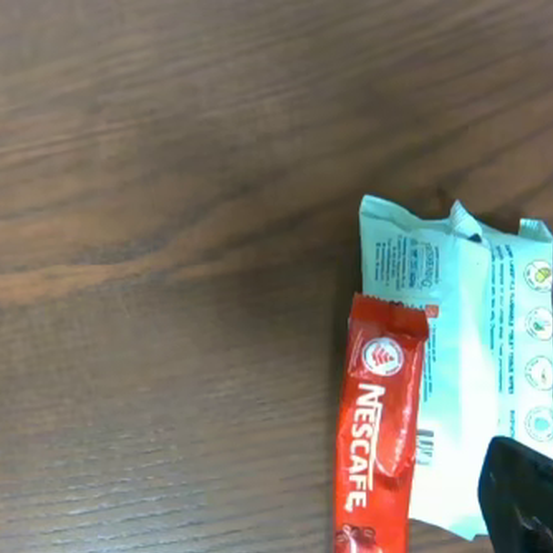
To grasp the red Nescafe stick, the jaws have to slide right.
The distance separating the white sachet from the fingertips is 16.0 centimetres.
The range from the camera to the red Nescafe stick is 19.9 centimetres.
